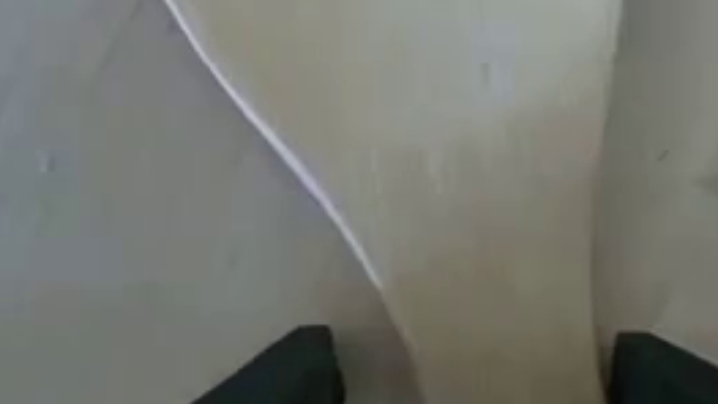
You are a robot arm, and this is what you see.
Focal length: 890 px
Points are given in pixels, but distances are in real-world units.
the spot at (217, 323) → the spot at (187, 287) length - 0.4cm
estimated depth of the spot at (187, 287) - 8.5cm
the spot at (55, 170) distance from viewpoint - 8.5cm
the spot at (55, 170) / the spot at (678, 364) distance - 6.0cm
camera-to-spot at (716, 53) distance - 8.2cm
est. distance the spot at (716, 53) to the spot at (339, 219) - 3.9cm
